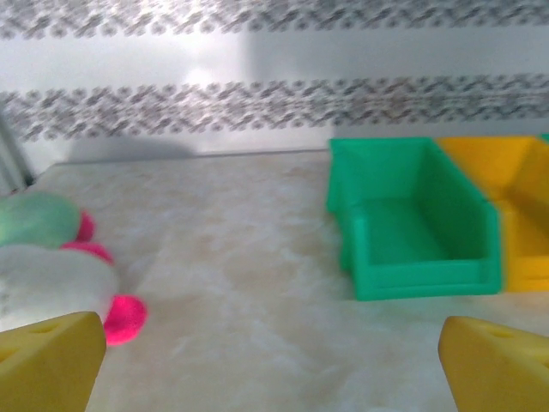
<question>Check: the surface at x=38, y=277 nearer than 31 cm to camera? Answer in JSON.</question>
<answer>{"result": true}</answer>
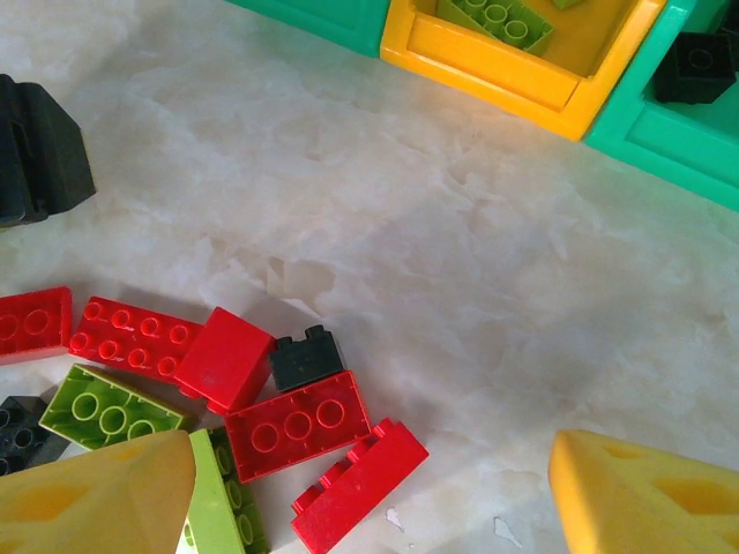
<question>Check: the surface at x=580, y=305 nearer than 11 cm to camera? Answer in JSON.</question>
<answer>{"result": false}</answer>
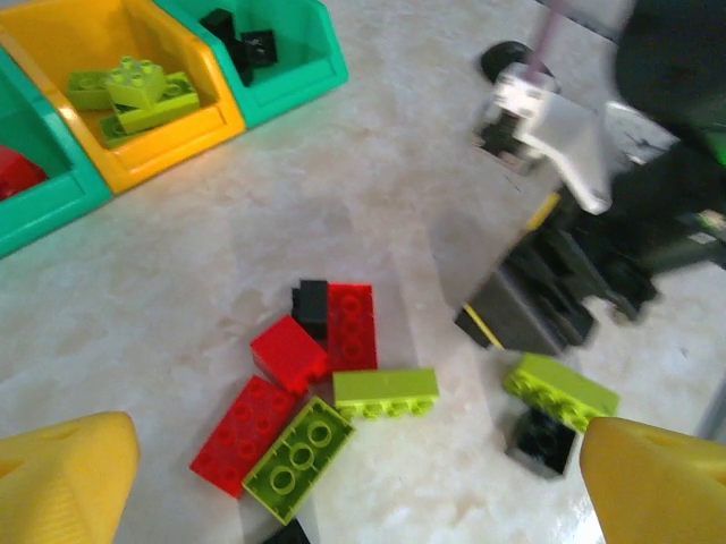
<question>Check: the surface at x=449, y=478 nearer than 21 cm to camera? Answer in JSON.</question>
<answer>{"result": false}</answer>
